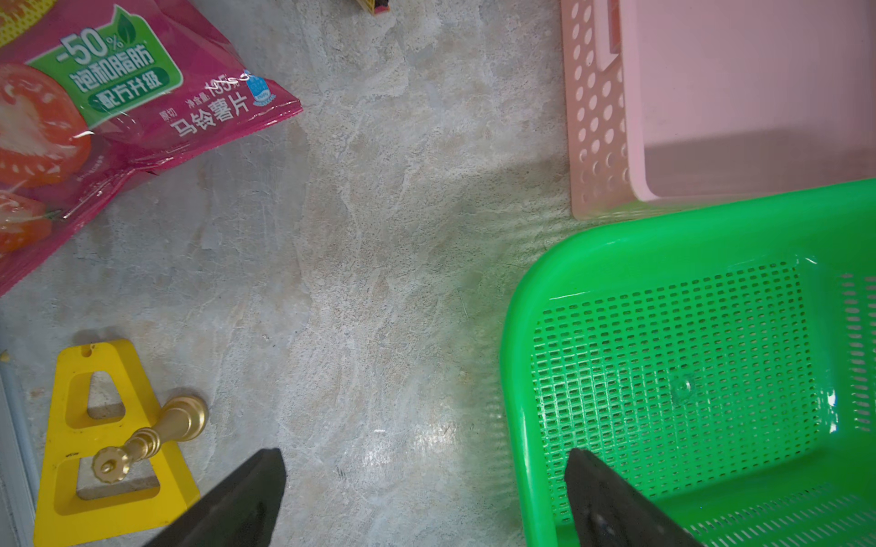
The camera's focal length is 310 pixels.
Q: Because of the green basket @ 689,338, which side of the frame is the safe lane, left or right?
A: left
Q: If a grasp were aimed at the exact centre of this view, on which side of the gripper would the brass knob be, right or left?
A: left
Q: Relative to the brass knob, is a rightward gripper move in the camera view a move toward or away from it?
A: away from
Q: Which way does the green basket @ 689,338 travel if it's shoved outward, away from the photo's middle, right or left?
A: right
